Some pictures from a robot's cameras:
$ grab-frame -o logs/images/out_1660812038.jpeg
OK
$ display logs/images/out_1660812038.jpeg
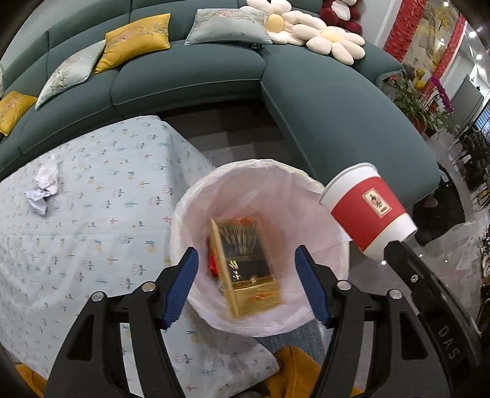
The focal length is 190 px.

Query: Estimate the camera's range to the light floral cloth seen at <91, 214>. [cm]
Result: ~24.5 cm
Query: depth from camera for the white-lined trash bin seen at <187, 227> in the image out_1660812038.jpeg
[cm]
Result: ~24.3 cm
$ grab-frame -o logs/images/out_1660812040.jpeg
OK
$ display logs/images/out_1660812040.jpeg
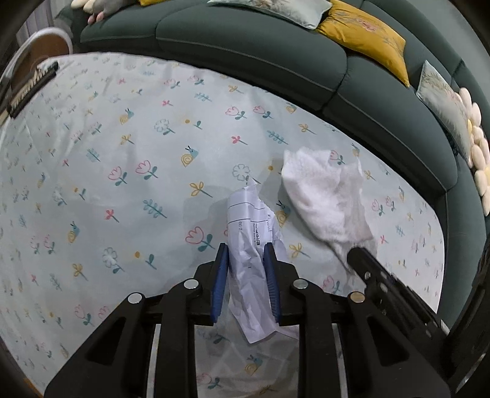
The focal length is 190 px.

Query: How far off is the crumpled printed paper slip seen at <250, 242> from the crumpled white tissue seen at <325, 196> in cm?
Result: ~8.7 cm
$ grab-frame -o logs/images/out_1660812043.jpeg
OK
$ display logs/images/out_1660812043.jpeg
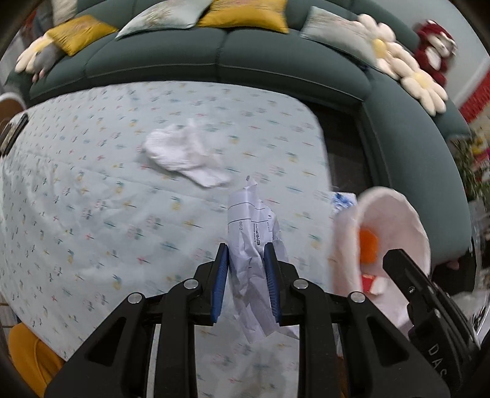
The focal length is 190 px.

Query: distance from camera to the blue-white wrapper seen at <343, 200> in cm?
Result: ~55.5 cm
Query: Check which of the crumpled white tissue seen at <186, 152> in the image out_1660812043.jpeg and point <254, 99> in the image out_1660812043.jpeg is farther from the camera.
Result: point <254, 99> in the image out_1660812043.jpeg
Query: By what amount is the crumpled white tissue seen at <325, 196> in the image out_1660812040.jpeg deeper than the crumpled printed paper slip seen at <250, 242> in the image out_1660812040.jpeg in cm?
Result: ~4.4 cm
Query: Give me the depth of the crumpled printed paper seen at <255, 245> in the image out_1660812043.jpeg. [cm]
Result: ~11.6 cm
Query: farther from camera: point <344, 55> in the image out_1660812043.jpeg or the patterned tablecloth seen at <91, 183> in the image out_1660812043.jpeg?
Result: point <344, 55> in the image out_1660812043.jpeg
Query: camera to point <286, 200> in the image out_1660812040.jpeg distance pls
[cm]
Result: ~16.4 cm
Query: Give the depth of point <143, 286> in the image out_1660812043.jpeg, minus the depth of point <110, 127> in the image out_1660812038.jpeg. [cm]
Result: -15.4 cm
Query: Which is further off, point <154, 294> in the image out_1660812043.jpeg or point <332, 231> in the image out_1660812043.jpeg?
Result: point <332, 231> in the image out_1660812043.jpeg
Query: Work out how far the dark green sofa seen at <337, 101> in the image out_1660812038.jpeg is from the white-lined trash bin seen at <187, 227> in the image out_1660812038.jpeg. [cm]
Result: ~64.0 cm
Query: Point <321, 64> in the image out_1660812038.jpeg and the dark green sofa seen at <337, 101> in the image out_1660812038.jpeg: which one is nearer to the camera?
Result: the dark green sofa seen at <337, 101> in the image out_1660812038.jpeg
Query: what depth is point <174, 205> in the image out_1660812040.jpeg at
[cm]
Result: ~14.6 cm
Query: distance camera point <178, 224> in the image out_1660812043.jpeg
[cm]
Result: ~22.9 cm
